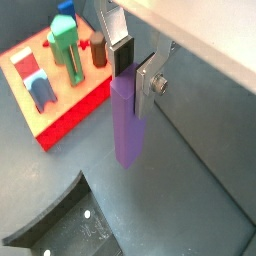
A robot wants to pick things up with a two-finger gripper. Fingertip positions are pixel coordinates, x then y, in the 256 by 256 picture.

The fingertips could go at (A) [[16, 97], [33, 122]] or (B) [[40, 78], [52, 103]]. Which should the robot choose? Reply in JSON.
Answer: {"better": "B", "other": "misses"}

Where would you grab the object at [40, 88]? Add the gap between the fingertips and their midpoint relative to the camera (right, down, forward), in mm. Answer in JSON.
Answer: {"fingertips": [[29, 108], [56, 83]], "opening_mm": 63, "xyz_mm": [-162, -48, 308]}

